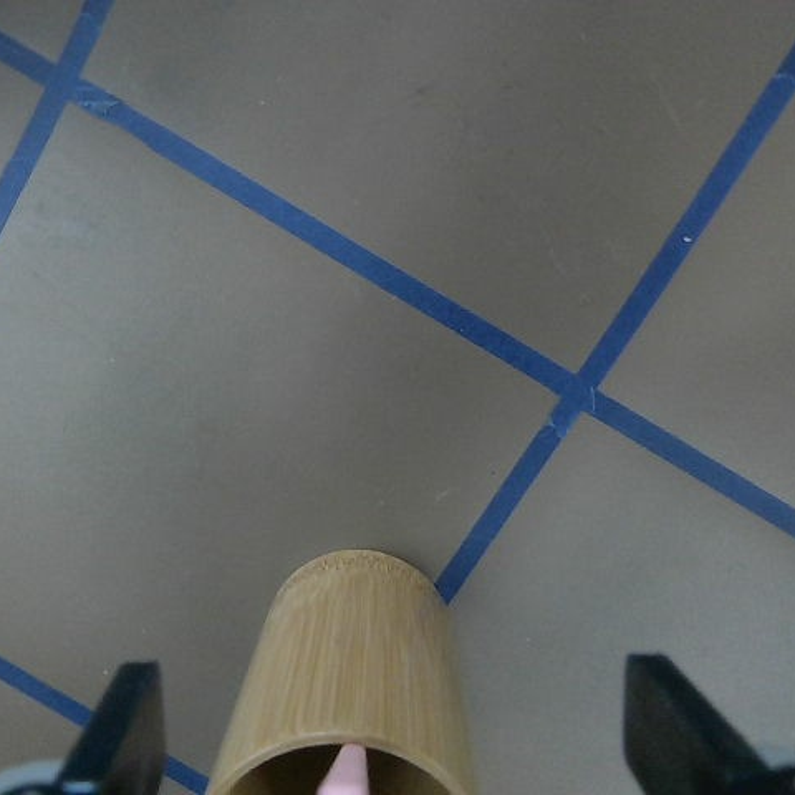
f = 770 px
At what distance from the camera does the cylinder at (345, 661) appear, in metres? 0.24 meters
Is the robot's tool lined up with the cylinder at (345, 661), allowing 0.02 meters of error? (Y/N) N
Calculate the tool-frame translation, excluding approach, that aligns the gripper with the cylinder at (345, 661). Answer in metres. left by 0.01 meters, down by 0.03 meters
